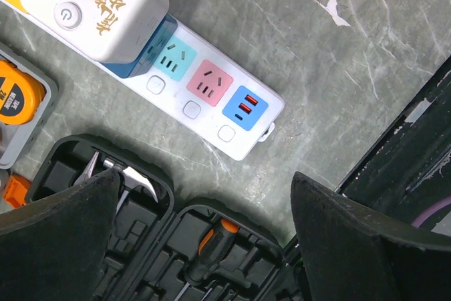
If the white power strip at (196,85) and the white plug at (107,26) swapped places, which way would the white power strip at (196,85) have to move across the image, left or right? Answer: left
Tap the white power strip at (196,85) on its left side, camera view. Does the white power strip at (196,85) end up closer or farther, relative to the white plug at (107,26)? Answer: farther
